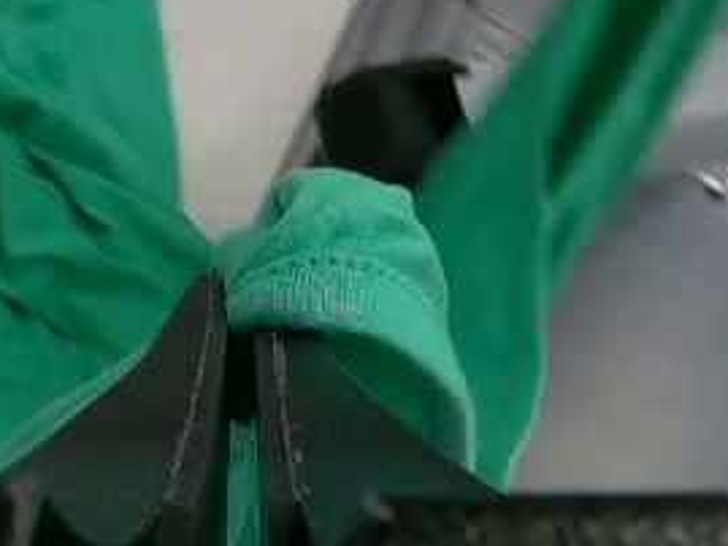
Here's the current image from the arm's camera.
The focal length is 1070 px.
Input: Between the point at (401, 336) and the point at (426, 390), what's the distance? Answer in metres.
Output: 0.009 m
Input: Between the point at (423, 458) and the point at (87, 274), what's the distance? Answer in metres.
Output: 0.450 m
Input: Between the point at (604, 482) and the point at (382, 177), what's the distance? Answer in metres.
Output: 0.249 m
